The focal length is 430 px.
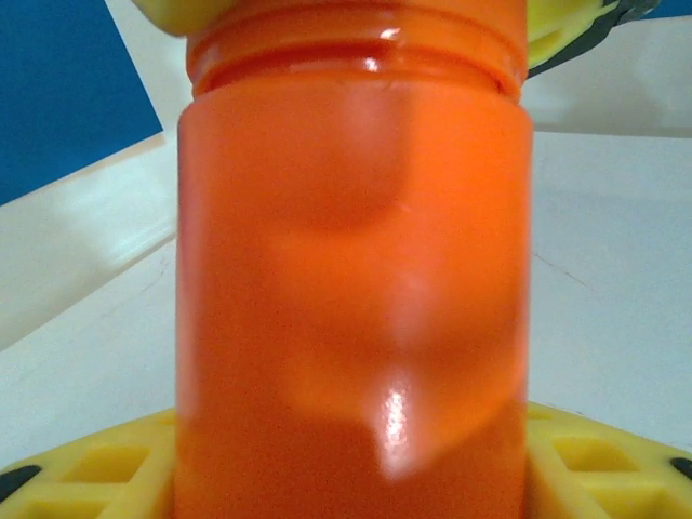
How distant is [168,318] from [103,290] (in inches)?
4.97

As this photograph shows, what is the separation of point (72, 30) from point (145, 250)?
261mm

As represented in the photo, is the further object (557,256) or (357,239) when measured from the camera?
(557,256)

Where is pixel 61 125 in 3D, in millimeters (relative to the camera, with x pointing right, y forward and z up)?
(-314, 463, 146)

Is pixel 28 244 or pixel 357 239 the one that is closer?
pixel 357 239

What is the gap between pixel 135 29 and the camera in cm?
50.2

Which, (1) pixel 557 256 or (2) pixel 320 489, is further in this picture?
(1) pixel 557 256

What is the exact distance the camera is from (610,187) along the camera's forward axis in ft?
1.529

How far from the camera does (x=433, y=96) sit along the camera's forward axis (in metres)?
0.050

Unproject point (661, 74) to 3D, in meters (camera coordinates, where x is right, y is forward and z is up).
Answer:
(0.407, 0.545, 0.239)

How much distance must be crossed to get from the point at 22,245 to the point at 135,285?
4.75 inches

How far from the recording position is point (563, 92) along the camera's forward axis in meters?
0.625

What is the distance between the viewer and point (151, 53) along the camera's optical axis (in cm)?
52.2

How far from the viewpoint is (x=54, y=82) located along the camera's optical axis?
45.0 cm

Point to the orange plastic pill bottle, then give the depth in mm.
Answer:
(351, 270), 51 mm

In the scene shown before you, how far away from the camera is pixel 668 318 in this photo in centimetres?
31.1

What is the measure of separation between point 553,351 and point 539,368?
19 millimetres

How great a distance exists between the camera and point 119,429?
7.1 centimetres
